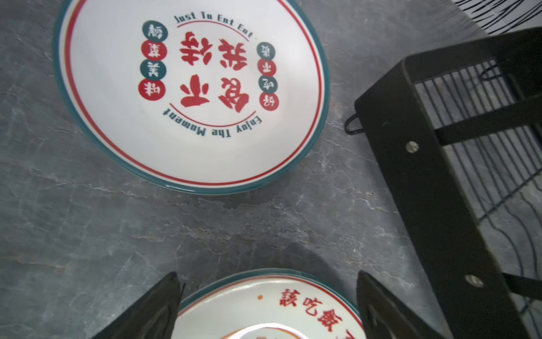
- How far must the end effector travel sideways and vertically to aim directly at the dish rack near 443,166? Roughly is fine.
- 118 mm right, 34 mm up
- How far off is the dish rack near 443,166 from whoever took this picture? Roughly is fine.
- 126 mm
